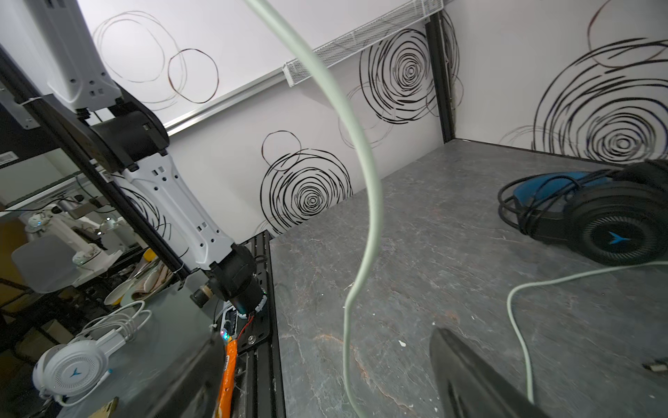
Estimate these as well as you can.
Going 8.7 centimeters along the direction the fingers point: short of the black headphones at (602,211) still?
yes
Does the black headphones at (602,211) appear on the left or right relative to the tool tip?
right
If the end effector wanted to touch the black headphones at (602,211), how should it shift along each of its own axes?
right by 34.1 centimeters / down by 4.4 centimeters / forward by 18.9 centimeters
